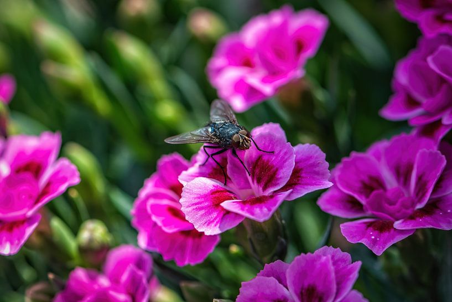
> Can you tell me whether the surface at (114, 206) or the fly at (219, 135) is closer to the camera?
fly at (219, 135)
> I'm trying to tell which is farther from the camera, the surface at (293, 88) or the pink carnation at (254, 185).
surface at (293, 88)
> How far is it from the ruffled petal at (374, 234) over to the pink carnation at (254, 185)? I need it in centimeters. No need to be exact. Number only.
2
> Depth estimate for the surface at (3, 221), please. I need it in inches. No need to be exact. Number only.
7
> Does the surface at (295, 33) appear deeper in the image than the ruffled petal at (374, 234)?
Yes
